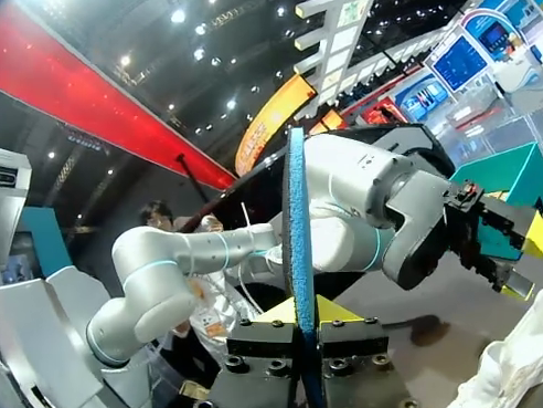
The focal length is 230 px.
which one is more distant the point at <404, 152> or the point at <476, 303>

The point at <404, 152>

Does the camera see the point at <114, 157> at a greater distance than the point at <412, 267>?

Yep

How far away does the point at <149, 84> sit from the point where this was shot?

4.55m

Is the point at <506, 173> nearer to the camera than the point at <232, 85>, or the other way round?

The point at <506, 173>

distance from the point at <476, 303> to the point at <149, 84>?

6.25m

